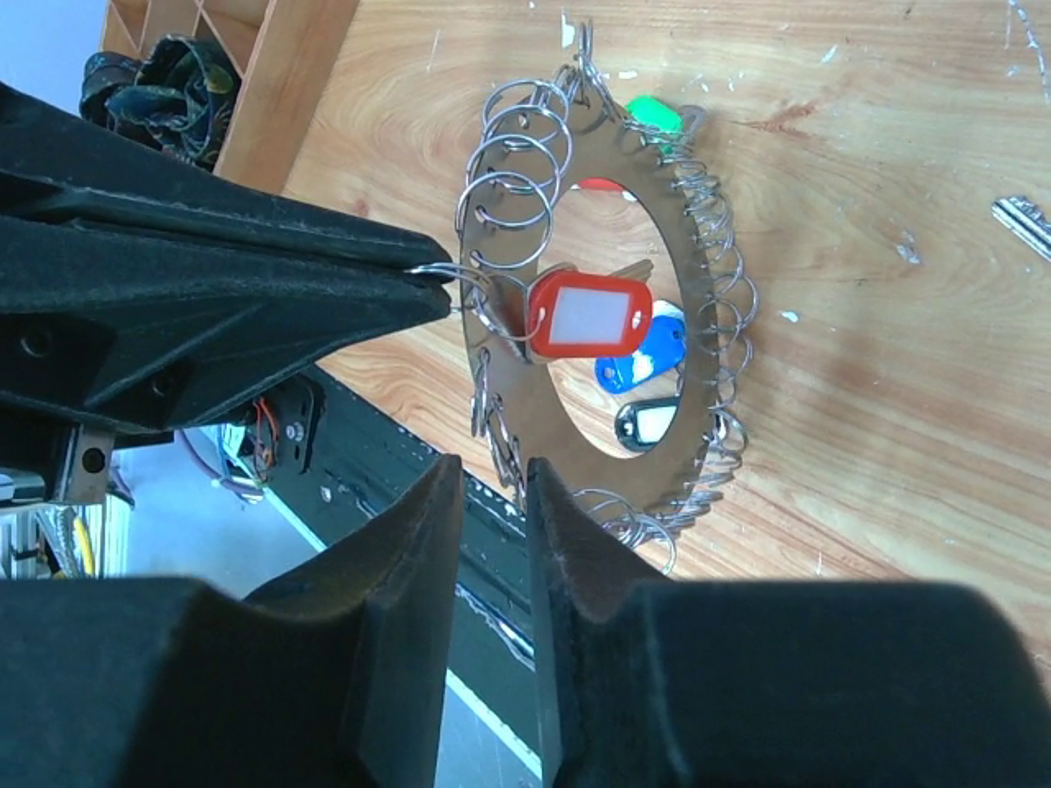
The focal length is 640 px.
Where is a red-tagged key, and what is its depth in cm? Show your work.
Position in the image: (585, 316)
Edges: (589, 274), (589, 357)
Size in pixels = 357 - 274 = 83 px
Physical size ≈ 2.1 cm
Distance from the camera = focal length × physical size / size in pixels = 640 × 2.1 / 83 = 16.2 cm
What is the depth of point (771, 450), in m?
0.243
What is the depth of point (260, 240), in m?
0.117
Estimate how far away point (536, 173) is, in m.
0.152
